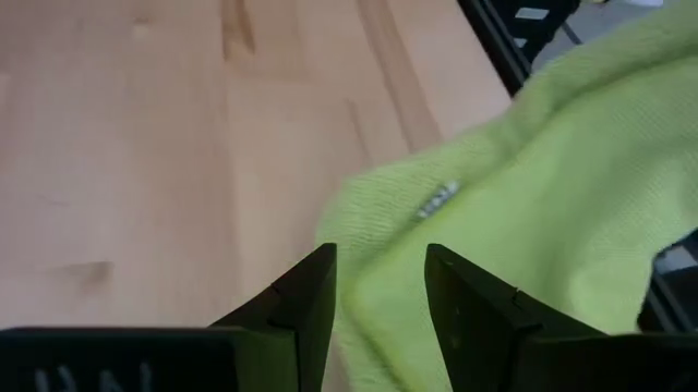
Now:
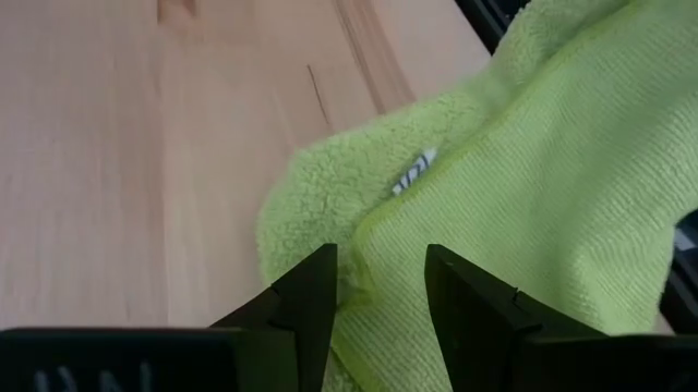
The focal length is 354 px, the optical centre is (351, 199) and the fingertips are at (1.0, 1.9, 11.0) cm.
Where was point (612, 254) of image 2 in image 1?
[599, 279]
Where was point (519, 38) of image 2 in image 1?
[532, 94]
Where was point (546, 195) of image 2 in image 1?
[548, 226]
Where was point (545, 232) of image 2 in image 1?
[545, 257]
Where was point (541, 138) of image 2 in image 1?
[545, 179]
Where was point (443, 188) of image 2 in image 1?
[461, 216]
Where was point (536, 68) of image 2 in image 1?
[544, 119]
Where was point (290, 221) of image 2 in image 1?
[337, 234]
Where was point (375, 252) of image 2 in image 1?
[403, 265]
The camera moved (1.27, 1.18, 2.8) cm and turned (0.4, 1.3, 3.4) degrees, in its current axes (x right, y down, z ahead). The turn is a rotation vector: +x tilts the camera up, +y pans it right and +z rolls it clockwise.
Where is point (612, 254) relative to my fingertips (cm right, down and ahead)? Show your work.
In image 1: (599, 279)
Lens distortion: small
With the camera's turn undone = (599, 279) rotated by (-0.4, -1.3, -3.4) degrees = (592, 266)
Parallax in x = 592 − 612 = -20 px
Pixels from centre = 592 − 351 = 241 px
Depth = (focal length × move right − pixels from centre × move ahead) ÷ parallax = (354 × 1.27 − 241 × 2.8) ÷ (-20) = (449.58 − 674.8) ÷ (-20) = -225.22 ÷ (-20) = 11.3 cm
Right of the camera = (x − centre x) × depth ÷ focal length = (612 − 351) × 11.3 ÷ 354 = 8.3 cm
Down from the camera = (y − centre y) × depth ÷ focal length = (254 − 199) × 11.3 ÷ 354 = 1.8 cm
Offset = (right, down, depth) − fingertips = (8.3, 1.8, 11.3) − (1.0, 1.9, 11.0) = (7.3, -0.1, 0.3) cm
Is that point where the fingertips would close? no
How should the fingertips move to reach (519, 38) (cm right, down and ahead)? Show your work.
In image 1: (532, 94)
Lens distortion: small
With the camera's turn undone = (532, 94) rotated by (-0.4, -1.3, -3.4) degrees = (515, 88)
Parallax in y = 88 − 38 = 50 px
Pixels from centre = 88 − 199 = -111 px
Depth = (focal length × move down − pixels from centre × move ahead) ÷ parallax = (354 × 1.18 − (-111) × 2.8) ÷ 50 = (417.72 − (-310.8)) ÷ 50 = 728.52 ÷ 50 = 14.6 cm
Right of the camera = (x − centre x) × depth ÷ focal length = (519 − 351) × 14.6 ÷ 354 = 6.9 cm
Down from the camera = (y − centre y) × depth ÷ focal length = (38 − 199) × 14.6 ÷ 354 = -6.6 cm
Offset = (right, down, depth) − fingertips = (6.9, -6.6, 14.6) − (1.0, 1.9, 11.0) = (5.9, -8.5, 3.6) cm
Is that point where the fingertips would close? no
